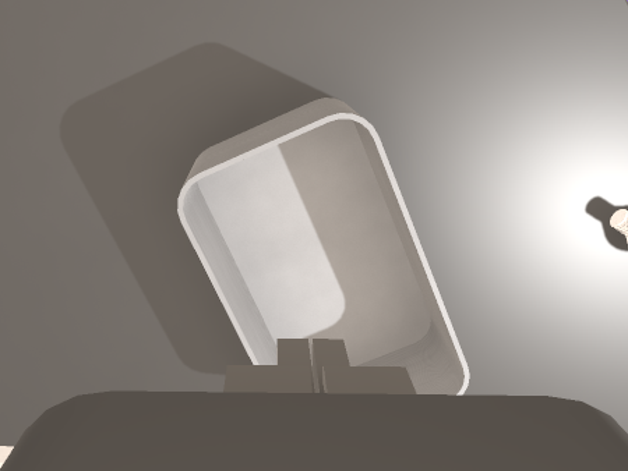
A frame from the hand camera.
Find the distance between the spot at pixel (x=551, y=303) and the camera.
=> 39.9 centimeters
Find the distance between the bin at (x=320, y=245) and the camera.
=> 37.2 centimeters
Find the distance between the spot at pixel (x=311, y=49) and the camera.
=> 34.1 centimeters
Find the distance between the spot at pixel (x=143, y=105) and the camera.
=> 34.2 centimeters
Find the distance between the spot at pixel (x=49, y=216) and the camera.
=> 35.6 centimeters
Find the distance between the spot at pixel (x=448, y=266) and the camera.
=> 38.6 centimeters
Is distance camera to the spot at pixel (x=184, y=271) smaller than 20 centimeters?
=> no
